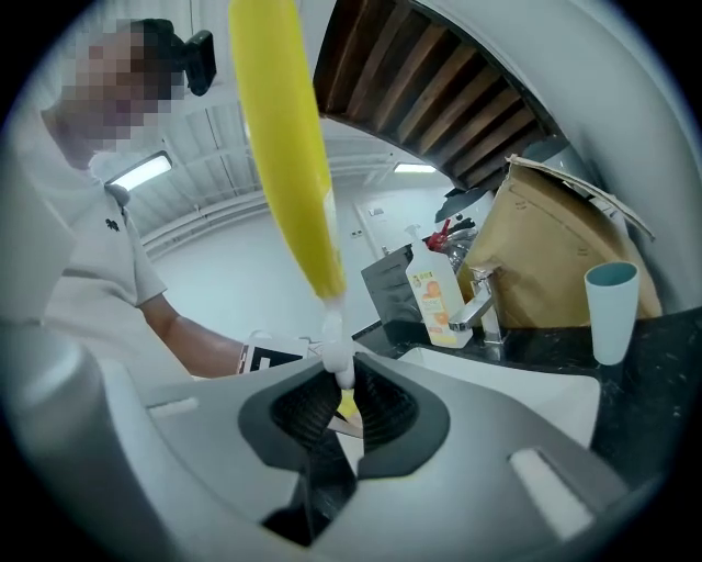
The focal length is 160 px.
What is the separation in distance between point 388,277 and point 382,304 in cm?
24.6

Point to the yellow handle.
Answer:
[287,144]

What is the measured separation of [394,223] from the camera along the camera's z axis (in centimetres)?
279.7

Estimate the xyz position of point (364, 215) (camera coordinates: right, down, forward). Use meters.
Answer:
(0.225, -1.019, 2.683)

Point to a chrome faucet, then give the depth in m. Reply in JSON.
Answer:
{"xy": [483, 308], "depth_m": 0.248}

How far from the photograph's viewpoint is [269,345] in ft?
0.475

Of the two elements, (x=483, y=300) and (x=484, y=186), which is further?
(x=484, y=186)

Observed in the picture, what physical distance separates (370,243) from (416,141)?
1558mm

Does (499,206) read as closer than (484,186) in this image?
Yes

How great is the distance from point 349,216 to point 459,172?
67.10 inches

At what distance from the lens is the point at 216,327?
5.802 feet

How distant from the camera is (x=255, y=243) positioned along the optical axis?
211.1cm

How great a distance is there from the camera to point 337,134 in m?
1.714

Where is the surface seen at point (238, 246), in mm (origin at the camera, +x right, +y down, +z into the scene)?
(-1566, -416, 2030)

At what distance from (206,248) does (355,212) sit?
2343 millimetres

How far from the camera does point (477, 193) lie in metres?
0.964

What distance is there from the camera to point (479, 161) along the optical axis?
1436 mm

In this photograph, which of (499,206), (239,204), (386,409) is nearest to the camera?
(386,409)

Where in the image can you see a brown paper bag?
[548, 247]

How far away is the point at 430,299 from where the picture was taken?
361mm
